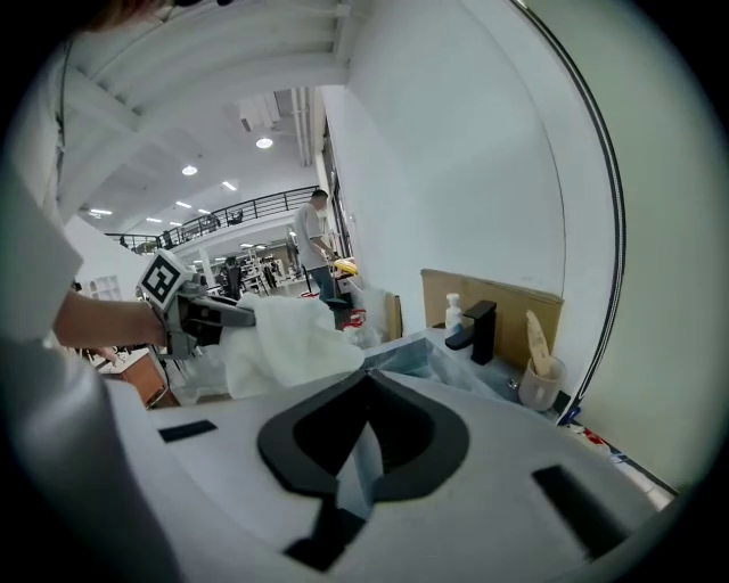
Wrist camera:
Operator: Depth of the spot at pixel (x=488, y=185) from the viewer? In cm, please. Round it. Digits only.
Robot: 39
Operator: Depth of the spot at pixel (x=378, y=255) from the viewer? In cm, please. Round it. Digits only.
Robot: 146
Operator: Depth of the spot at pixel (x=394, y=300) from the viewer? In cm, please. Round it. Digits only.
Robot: 125
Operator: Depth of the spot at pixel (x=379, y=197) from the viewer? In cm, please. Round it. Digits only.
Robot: 116
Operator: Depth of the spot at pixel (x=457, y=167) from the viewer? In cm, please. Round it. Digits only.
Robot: 47
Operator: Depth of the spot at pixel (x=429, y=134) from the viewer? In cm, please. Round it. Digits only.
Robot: 52
